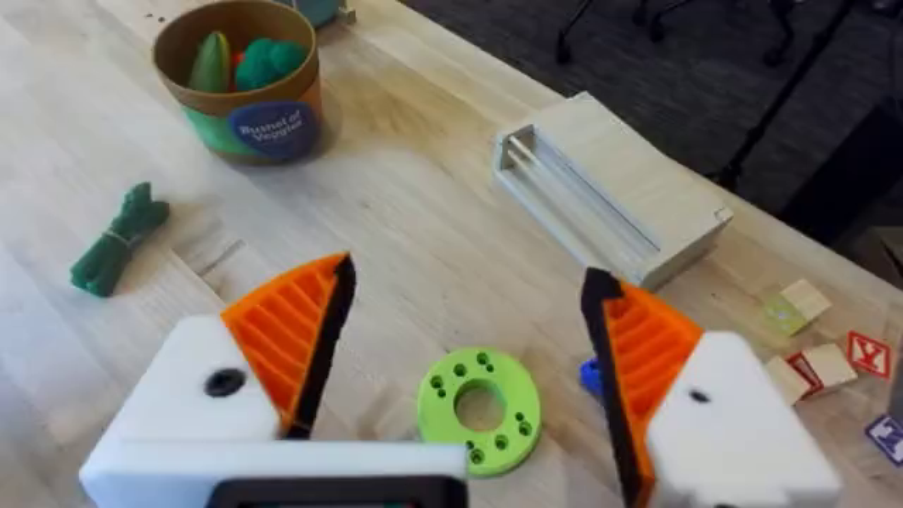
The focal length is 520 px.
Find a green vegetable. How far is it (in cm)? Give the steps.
Location: (120, 240)
Edges: (84, 290), (151, 199)
Apparent size = √((151 - 84)² + (290 - 199)²) = 113 px
Actual size ≈ 8.9 cm
Depth = focal length × actual size / apparent size = 520 × 8.9 / 113 = 41.0 cm
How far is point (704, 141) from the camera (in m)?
1.821
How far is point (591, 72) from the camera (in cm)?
200.2
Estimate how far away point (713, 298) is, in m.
0.443
